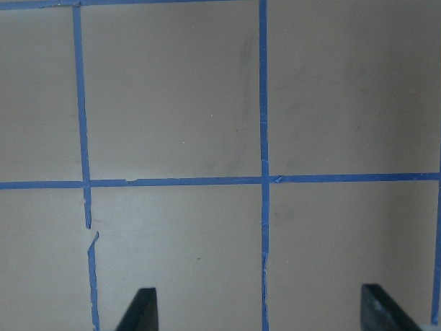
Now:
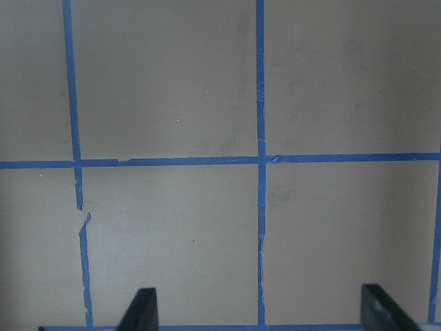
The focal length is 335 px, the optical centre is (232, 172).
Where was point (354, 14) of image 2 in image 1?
[354, 39]
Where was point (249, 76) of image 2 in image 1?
[253, 99]
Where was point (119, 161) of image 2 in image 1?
[127, 181]
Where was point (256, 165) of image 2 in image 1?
[260, 185]
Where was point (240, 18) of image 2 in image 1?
[244, 44]
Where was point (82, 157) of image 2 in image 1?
[91, 177]
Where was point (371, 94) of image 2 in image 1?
[371, 117]
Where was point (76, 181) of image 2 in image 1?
[85, 200]
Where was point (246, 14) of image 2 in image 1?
[249, 41]
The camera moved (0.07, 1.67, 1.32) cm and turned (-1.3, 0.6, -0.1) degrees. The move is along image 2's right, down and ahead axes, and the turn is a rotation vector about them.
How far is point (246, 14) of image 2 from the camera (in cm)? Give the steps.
Match in image 1: (249, 41)
Lens distortion: small
Without the rotation = (249, 41) rotated by (1.3, -0.6, 0.1) degrees = (246, 32)
Disparity in y = 32 - 14 = 18 px
Pixels from centre = 32 - 172 = -140 px
Depth = (focal length × move down - pixels from centre × move ahead) / disparity = (335 × 1.67 - (-140) × 1.32) / 18 = (559.45 - (-184.8)) / 18 = 744.25 / 18 = 41.3 cm
